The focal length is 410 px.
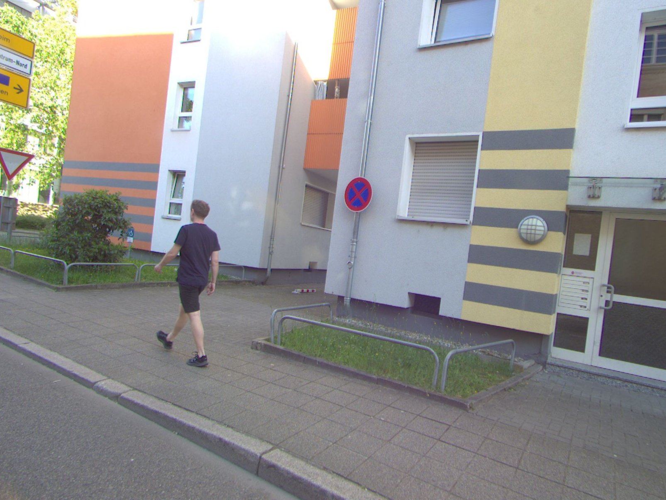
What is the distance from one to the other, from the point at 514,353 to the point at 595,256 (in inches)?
68.9

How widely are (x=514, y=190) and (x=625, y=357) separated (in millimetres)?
2678

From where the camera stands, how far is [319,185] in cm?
1440

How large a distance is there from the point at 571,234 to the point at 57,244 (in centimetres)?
1032

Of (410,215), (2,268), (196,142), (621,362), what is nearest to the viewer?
(621,362)

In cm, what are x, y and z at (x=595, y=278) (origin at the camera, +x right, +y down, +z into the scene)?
(373, 40, 557)

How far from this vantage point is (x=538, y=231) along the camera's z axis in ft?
18.3

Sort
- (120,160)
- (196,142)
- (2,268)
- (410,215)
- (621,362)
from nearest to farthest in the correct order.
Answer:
(621,362) < (410,215) < (2,268) < (196,142) < (120,160)

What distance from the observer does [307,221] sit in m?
14.6

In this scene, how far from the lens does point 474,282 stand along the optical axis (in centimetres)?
613

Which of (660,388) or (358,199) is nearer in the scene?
(660,388)

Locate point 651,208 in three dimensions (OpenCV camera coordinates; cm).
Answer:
(407, -52, 499)

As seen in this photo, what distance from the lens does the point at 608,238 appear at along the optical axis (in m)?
5.53

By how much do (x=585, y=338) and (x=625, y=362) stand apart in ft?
1.83

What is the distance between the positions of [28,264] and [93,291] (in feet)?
8.43

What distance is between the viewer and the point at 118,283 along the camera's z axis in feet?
30.3

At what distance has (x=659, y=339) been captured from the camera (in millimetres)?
5129

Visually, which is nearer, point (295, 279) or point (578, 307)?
point (578, 307)

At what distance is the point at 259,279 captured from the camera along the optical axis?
1238cm

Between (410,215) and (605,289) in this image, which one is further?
(410,215)

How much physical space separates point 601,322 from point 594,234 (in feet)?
3.94

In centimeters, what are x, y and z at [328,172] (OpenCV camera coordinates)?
(-12, -240, 1330)

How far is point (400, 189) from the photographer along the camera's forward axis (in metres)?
6.91
